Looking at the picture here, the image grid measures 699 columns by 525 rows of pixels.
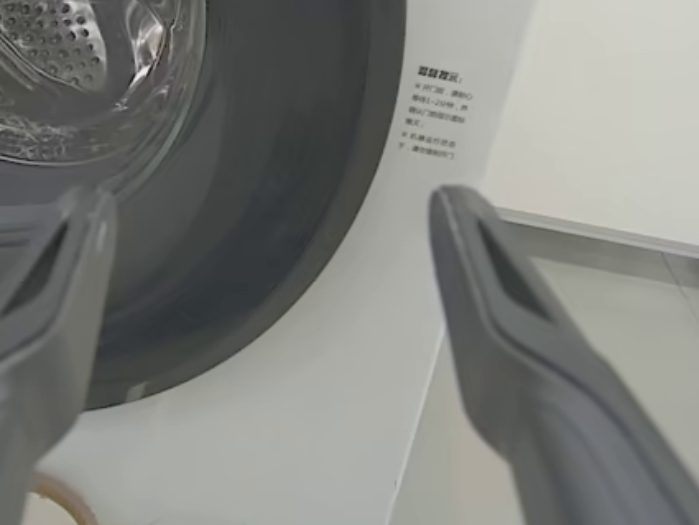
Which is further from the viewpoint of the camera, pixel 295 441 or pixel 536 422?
pixel 295 441

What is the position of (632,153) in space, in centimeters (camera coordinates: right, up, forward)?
(36.6, 14.6, 110.7)

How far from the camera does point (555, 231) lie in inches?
46.25

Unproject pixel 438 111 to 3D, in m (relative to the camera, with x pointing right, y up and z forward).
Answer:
(0.042, 0.074, 0.396)

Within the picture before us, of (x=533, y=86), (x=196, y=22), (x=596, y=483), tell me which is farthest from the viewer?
(x=533, y=86)

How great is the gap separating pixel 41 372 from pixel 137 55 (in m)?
0.374

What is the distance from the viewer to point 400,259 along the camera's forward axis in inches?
17.17

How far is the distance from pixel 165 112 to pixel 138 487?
26.1 cm

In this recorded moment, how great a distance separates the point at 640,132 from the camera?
42.88 inches

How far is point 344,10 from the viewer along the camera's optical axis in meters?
0.327

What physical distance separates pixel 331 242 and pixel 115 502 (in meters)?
0.277

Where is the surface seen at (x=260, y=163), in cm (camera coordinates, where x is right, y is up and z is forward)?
(-4.3, 4.7, 37.5)

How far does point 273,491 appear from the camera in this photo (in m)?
0.525

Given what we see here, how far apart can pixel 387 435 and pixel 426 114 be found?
7.95 inches

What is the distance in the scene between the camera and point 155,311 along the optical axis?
41.6 centimetres

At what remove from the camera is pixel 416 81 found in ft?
1.274

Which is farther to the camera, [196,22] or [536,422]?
[196,22]

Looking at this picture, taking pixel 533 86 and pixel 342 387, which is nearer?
pixel 342 387

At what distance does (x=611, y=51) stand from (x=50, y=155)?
0.793 m

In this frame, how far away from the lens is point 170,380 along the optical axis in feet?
1.417

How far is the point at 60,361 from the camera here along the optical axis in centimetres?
8.1

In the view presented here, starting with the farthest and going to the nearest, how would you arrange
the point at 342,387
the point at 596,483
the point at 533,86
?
the point at 533,86 → the point at 342,387 → the point at 596,483

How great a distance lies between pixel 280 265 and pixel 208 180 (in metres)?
0.055
